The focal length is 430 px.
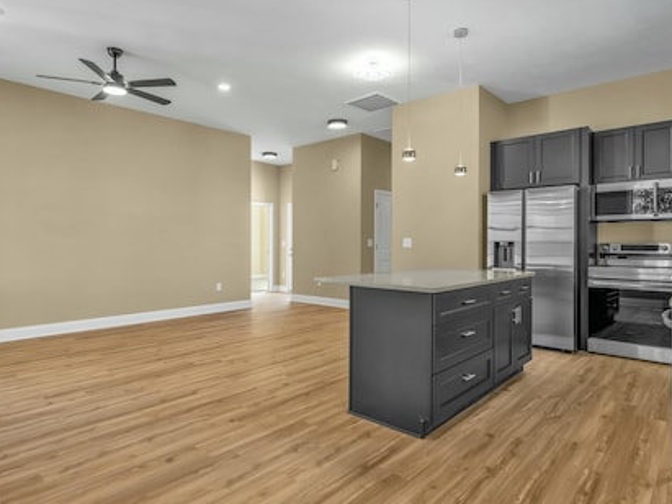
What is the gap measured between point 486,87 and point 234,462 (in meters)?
4.87

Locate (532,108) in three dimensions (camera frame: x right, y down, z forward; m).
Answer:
(2.56, -1.89, 5.72)

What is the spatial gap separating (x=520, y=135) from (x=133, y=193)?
17.8ft

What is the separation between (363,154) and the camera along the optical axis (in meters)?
7.64

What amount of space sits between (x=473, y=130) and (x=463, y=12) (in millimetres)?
1820

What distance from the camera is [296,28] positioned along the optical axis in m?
3.79

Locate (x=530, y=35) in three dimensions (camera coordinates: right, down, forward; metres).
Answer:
(1.77, -1.98, 3.95)

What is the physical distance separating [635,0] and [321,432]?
4004 mm

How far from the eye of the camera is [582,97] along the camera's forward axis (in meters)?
5.31

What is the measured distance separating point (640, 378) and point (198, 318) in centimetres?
552

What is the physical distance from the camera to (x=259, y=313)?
7202 mm

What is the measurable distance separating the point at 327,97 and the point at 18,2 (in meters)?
3.35

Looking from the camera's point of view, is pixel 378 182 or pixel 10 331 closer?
pixel 10 331

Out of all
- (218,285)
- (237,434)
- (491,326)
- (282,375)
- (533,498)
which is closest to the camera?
(533,498)

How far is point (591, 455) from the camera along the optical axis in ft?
8.15

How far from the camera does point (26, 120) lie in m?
5.13

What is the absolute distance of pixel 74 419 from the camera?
2873mm

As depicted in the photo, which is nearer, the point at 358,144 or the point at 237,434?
the point at 237,434

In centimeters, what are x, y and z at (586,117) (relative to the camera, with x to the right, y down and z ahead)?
(301, -164, 529)

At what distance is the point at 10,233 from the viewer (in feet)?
16.5

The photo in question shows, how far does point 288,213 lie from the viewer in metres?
10.2

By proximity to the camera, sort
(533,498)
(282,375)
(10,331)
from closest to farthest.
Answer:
(533,498) → (282,375) → (10,331)

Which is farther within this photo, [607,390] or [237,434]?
[607,390]
